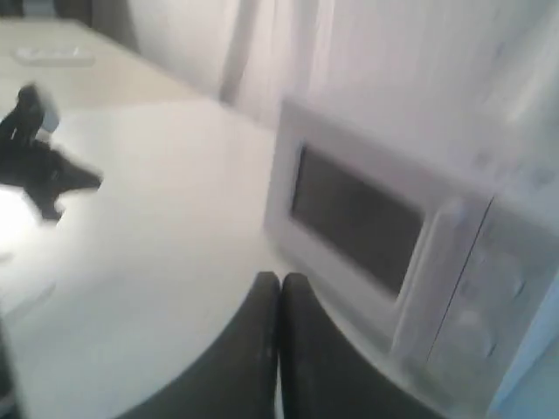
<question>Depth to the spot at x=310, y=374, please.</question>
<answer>71 mm</answer>
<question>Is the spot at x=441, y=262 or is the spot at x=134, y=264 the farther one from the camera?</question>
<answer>The spot at x=134, y=264</answer>
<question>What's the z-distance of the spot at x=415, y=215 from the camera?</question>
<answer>527 mm</answer>
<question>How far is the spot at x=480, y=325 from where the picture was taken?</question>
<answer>480 mm</answer>
